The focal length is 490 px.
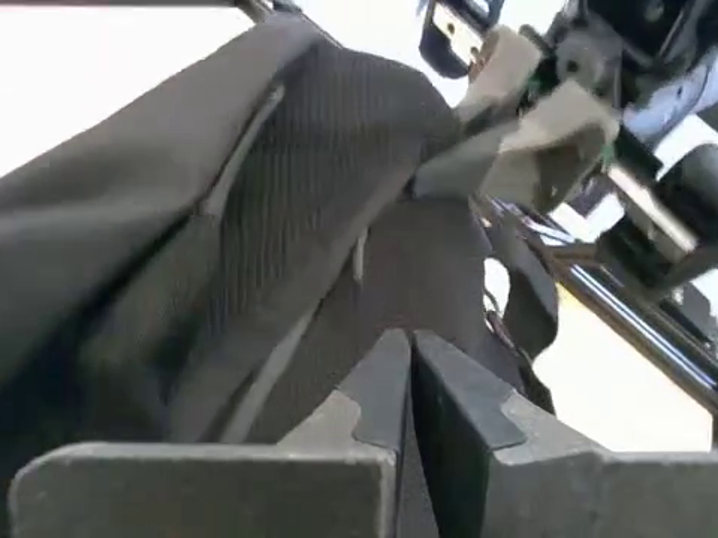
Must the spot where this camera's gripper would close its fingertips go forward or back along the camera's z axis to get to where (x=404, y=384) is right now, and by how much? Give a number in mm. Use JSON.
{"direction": "back", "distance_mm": 31}

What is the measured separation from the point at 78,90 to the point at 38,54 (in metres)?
0.051

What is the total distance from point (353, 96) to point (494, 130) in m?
0.066

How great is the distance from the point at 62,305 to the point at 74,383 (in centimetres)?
2.1

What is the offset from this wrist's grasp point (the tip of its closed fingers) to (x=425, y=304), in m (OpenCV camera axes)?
(0.019, -0.005, 0.096)

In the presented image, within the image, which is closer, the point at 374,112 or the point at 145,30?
the point at 374,112

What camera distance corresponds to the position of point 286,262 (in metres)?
0.156

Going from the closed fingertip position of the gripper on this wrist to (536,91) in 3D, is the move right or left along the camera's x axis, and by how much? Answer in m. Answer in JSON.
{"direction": "right", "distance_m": 0.074}

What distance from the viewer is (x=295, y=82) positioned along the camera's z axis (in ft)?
0.575

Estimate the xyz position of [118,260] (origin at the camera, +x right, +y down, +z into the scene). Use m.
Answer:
(-0.064, -0.002, 0.128)

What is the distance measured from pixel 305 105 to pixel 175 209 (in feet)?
0.220

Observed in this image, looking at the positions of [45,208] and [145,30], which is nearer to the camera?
[45,208]

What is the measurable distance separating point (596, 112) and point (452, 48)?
97 mm

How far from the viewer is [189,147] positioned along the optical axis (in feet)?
0.472

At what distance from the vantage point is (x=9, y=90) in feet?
1.218

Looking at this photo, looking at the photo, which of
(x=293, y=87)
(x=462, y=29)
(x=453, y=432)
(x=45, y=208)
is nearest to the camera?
(x=453, y=432)

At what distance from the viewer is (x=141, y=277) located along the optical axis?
13.3 cm

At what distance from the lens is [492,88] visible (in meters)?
0.221

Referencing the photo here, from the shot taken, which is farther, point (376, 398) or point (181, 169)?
point (181, 169)

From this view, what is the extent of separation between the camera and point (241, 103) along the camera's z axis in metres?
0.157

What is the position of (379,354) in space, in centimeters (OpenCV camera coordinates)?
(0.4, 1.6, 9.1)

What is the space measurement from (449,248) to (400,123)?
61 mm

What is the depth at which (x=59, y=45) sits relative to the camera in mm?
432

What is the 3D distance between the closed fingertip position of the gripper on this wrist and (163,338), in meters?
0.066

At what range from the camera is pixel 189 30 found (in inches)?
22.05

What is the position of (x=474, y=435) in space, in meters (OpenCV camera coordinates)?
(0.015, 0.022, 0.063)

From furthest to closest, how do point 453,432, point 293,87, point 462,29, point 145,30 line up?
point 145,30, point 462,29, point 293,87, point 453,432
